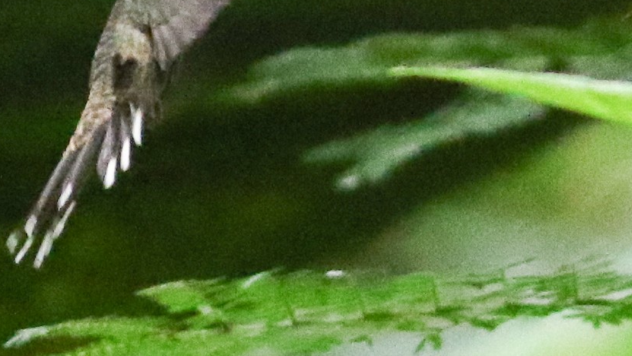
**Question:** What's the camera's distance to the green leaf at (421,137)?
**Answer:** approximately 694 mm

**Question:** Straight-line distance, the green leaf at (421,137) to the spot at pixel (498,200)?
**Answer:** approximately 242 mm

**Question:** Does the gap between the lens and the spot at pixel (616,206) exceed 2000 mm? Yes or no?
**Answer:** no

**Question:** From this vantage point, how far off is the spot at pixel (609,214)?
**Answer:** approximately 830 mm

